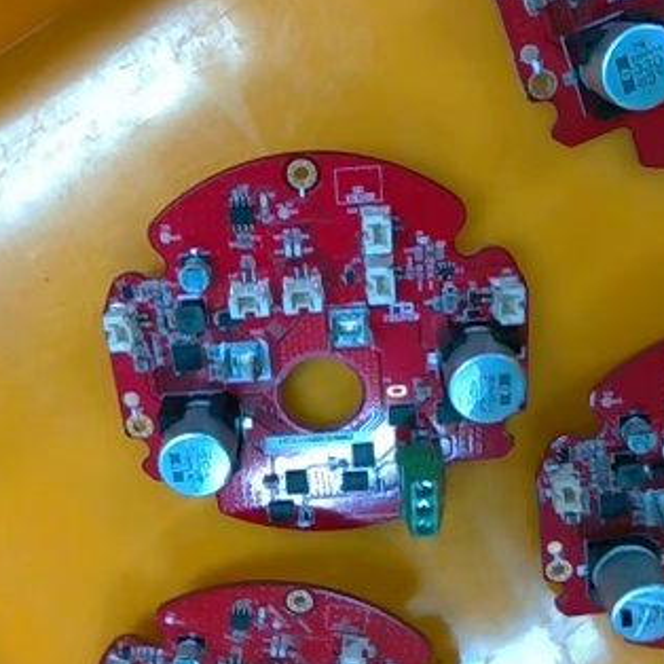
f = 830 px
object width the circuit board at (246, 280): 8.8 centimetres
